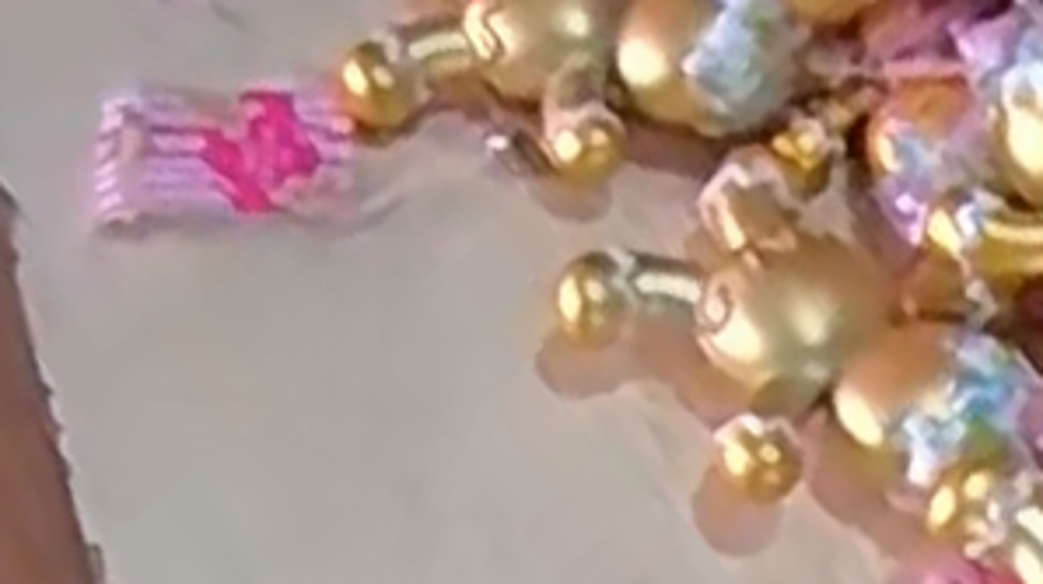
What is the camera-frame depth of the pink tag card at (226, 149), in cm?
51.9
